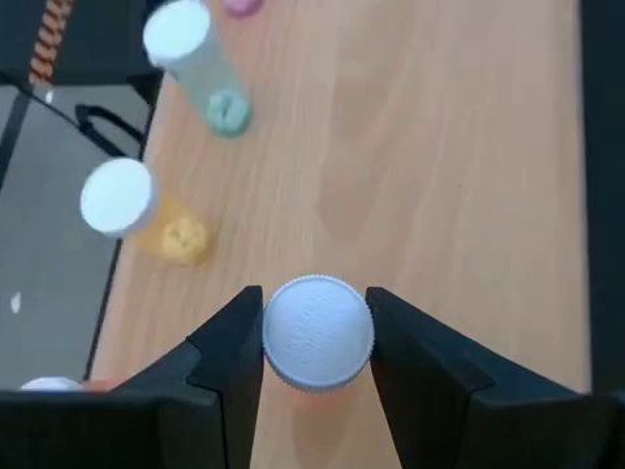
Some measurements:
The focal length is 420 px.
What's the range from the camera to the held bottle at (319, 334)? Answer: Its depth is about 0.097m.
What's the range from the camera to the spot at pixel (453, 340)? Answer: Its depth is about 0.077m.
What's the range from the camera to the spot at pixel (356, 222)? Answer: Its depth is about 0.181m.
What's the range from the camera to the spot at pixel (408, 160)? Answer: Its depth is about 0.187m.
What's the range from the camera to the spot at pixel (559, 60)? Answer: Its depth is about 0.191m.
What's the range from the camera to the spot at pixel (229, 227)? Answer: Its depth is about 0.188m.
